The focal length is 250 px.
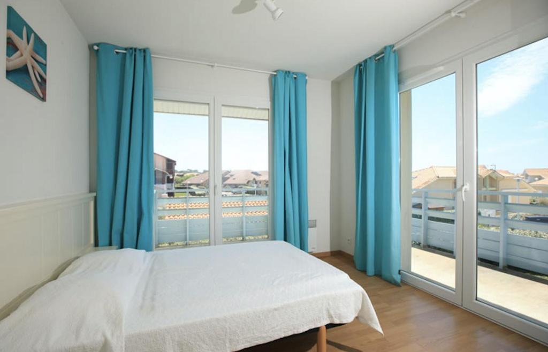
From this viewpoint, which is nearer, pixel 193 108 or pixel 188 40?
pixel 188 40

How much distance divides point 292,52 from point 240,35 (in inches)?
27.0

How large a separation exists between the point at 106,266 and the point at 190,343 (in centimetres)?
93

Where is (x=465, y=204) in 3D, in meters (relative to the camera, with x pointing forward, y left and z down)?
(2.22, -1.71, 0.25)

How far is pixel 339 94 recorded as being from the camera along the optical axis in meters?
3.90

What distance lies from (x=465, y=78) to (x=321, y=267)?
2085 millimetres

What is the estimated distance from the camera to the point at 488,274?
7.04ft

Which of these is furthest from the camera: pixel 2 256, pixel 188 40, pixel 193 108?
pixel 193 108

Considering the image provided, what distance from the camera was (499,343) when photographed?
177 centimetres

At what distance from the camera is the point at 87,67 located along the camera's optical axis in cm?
266

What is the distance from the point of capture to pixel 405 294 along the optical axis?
2518 mm

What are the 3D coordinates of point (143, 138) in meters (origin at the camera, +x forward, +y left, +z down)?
(2.78, 1.46, -0.42)

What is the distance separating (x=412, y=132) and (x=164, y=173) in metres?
2.96

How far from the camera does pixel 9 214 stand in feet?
4.29

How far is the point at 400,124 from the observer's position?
296 centimetres

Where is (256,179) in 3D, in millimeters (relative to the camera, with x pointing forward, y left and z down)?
(3457, 249, 45)

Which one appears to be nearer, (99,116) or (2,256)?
(2,256)

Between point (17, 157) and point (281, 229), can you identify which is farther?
point (281, 229)

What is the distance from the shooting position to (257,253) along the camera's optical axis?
2.22 m

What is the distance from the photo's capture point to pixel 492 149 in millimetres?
2090

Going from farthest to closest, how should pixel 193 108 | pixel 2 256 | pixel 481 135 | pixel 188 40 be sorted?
pixel 193 108 > pixel 188 40 > pixel 481 135 > pixel 2 256

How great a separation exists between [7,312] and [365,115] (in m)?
3.41

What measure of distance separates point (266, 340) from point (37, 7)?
2.61 meters
